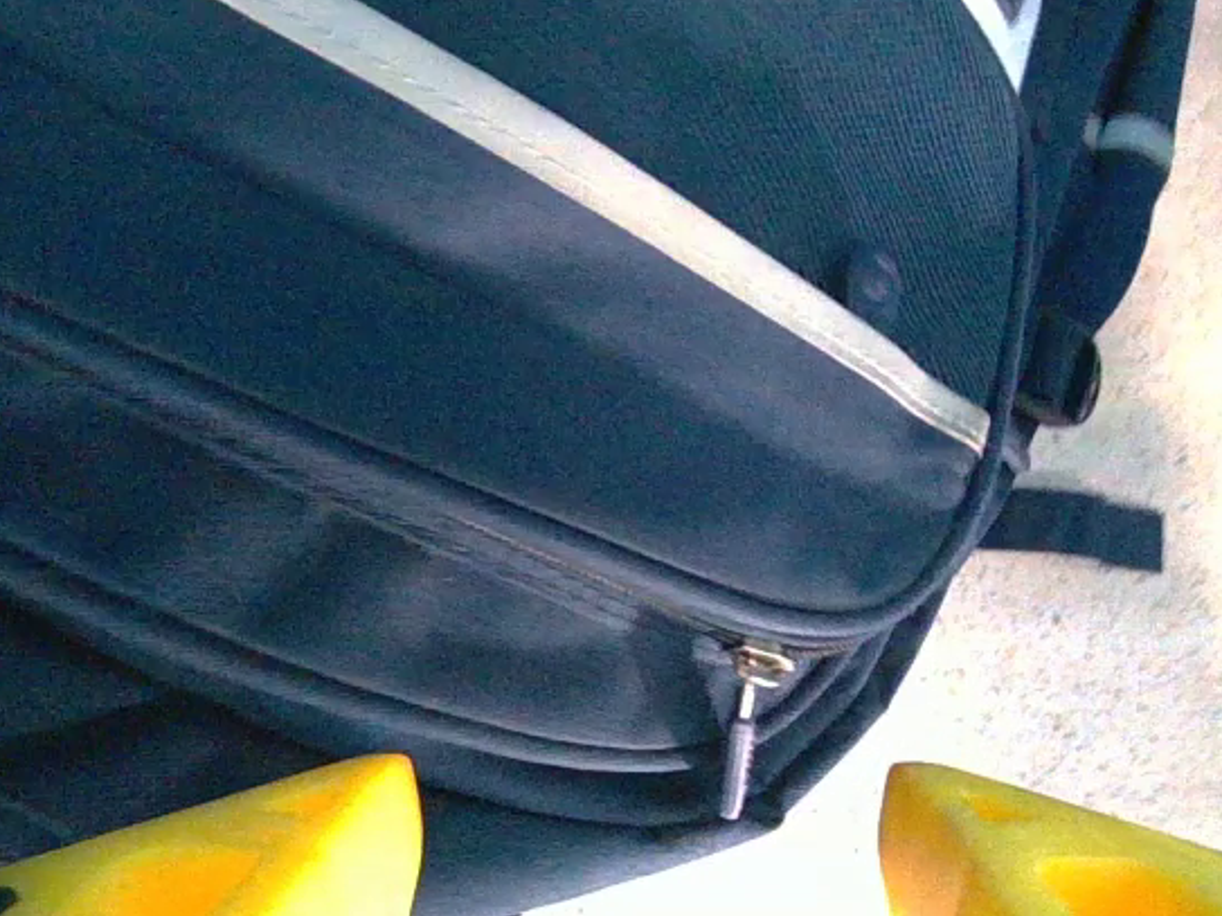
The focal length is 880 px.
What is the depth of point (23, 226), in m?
0.111
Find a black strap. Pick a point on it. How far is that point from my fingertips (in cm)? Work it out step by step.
Where the fingertips would meet: pixel (648, 809), depth ≈ 9.3 cm
Black strap: pixel (1076, 530), depth ≈ 32.7 cm
Forward = object depth - fingertip depth = 32.7 - 9.3 = 23.4 cm
Right of the fingertips ≈ 16.4 cm
Down from the fingertips ≈ -1.8 cm
Total distance = sqrt(forward^2 + right^2 + down^2) = sqrt(23.4^2 + 16.4^2 + (-1.8)^2) = 28.6 cm
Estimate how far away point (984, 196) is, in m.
0.199
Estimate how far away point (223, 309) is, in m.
0.119
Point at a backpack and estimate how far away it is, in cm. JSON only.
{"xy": [480, 331], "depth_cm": 13.3}
